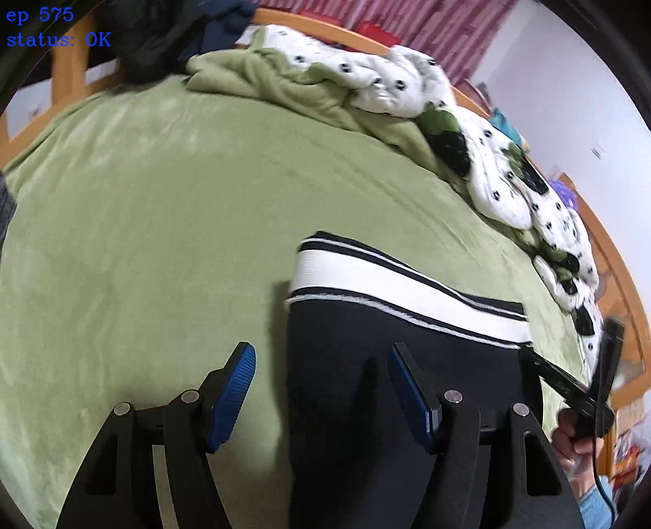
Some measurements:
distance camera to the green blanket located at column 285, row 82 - 16.6 inches
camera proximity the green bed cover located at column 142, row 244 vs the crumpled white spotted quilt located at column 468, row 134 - the green bed cover
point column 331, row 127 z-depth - 19.1 inches
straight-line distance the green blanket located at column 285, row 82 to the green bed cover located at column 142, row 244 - 18.8 inches
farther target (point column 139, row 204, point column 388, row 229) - point column 388, row 229
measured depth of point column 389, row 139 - 20.5 inches
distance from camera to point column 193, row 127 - 12.7 inches
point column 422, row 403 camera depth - 2.9 inches
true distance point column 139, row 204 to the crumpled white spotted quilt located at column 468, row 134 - 29.3 inches
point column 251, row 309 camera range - 7.9 inches
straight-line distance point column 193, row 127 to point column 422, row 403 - 18.3 inches
